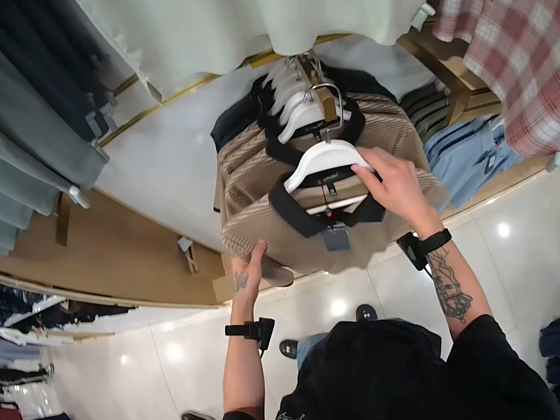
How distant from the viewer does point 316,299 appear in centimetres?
148.2

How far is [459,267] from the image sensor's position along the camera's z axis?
13.14 inches

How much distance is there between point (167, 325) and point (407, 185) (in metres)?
1.796

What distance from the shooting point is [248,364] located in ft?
1.401

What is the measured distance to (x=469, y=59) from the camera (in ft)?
0.952

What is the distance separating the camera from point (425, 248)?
1.245 feet

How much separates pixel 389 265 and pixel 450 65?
1.215 m

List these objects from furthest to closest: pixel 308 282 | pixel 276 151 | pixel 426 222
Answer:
pixel 308 282 → pixel 276 151 → pixel 426 222

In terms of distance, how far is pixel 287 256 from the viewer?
2.031ft

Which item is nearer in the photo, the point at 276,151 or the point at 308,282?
the point at 276,151

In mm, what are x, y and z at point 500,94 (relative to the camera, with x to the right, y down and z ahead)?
(333, -185, 267)

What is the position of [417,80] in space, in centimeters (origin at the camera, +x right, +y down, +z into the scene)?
(42.6, -42.1, 67.5)

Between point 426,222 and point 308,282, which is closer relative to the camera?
point 426,222

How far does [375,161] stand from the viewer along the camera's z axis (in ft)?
1.278

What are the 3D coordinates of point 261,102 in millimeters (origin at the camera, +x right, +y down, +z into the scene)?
(-44, -236, 545)

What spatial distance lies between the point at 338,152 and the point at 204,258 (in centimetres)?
121.8

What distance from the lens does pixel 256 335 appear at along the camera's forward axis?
0.477 metres

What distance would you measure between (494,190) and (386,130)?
1.604 meters

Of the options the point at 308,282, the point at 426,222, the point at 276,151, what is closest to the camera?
the point at 426,222

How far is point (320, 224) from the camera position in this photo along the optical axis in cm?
47.6

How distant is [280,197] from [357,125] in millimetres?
218

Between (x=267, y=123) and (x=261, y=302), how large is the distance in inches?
49.30
